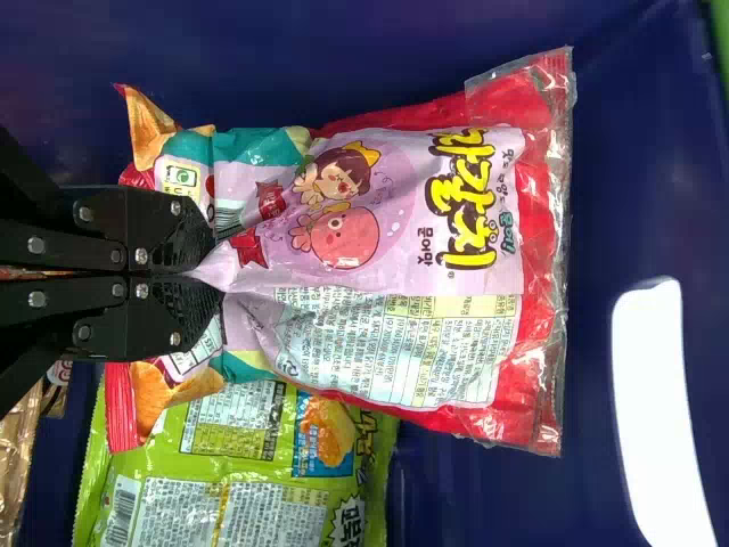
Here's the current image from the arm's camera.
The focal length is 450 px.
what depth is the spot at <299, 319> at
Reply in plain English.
7.1 inches from the camera.
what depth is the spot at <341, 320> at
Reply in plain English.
7.1 inches from the camera.
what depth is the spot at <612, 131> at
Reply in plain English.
8.0 inches from the camera.
